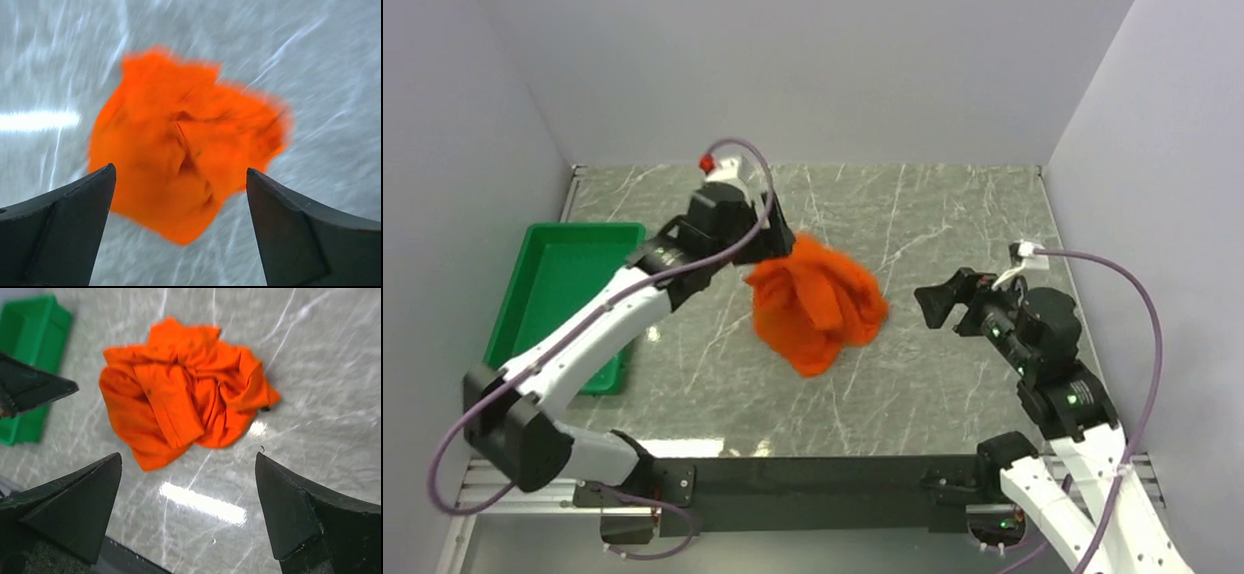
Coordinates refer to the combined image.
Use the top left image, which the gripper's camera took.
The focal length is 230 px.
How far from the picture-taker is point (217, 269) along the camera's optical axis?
0.37 meters

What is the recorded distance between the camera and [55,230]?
0.08 m

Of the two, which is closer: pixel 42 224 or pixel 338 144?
pixel 42 224

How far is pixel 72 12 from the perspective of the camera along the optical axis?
288mm

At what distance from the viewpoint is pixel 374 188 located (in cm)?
52.3

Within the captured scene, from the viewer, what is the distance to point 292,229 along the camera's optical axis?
0.08m

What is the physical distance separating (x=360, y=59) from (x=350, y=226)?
0.58 meters

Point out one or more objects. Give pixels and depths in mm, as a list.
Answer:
- shirt (184, 161): 327 mm

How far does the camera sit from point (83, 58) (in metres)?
0.29

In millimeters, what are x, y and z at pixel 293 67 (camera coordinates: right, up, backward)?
(191, 141, -424)

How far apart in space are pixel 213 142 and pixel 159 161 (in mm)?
80

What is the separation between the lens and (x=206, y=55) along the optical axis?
0.36 meters

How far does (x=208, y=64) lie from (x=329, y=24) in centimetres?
28.9

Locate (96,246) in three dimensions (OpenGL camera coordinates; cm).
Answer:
(-4.9, -5.4, -12.2)

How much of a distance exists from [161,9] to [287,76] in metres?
0.25

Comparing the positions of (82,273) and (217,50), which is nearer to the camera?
(82,273)

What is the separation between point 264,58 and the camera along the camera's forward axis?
39.9cm

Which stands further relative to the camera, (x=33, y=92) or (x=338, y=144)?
(x=338, y=144)
